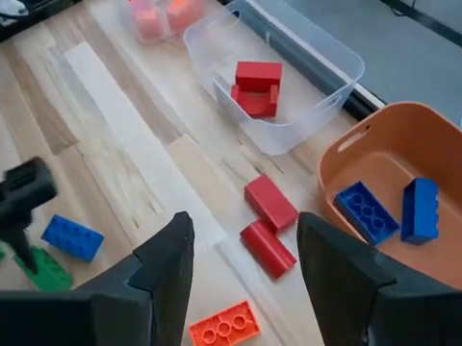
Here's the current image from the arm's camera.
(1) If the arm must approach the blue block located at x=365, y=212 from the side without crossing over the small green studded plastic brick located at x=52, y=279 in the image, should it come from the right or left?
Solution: right
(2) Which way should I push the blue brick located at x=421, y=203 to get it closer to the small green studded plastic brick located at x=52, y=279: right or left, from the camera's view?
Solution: left
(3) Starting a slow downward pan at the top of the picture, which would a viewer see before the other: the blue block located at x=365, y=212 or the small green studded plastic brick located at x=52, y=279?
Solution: the blue block
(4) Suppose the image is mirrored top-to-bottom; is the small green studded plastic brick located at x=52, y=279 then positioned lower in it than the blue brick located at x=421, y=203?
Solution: no
